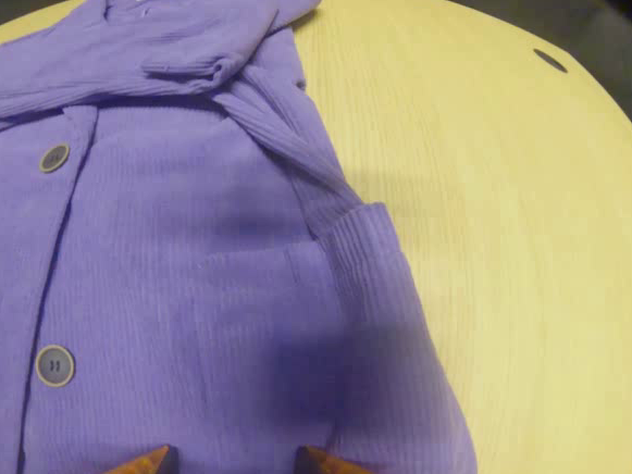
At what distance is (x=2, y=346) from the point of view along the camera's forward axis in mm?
107

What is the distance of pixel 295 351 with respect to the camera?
0.130 m

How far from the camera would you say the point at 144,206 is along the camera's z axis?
150 mm

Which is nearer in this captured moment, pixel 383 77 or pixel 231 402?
pixel 231 402

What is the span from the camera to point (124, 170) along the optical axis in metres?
0.157

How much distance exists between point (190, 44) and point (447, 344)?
23.4 centimetres

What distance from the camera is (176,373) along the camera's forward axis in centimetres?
12.0

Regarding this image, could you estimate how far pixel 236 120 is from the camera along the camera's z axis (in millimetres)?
168

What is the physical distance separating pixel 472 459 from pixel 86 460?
175 millimetres

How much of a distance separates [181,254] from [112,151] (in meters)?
0.084

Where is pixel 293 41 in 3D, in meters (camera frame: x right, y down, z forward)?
(-0.007, -0.171, 0.229)

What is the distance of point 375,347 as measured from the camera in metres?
0.125

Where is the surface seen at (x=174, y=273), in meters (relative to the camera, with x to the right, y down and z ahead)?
(-0.060, 0.016, 0.139)

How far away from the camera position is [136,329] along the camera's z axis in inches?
4.92

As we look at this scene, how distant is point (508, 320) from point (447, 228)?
62mm

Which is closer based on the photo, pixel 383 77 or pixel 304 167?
pixel 304 167

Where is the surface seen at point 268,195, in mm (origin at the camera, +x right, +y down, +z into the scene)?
(-21, -22, 158)

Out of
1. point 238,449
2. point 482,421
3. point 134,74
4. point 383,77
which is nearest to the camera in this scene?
point 238,449

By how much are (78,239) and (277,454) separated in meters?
0.144

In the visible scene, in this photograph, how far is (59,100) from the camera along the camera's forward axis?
158 millimetres

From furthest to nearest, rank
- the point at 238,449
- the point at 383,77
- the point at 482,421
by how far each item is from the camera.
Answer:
the point at 383,77 → the point at 482,421 → the point at 238,449

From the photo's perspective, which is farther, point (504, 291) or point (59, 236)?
point (504, 291)

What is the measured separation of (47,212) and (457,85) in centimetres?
30.2
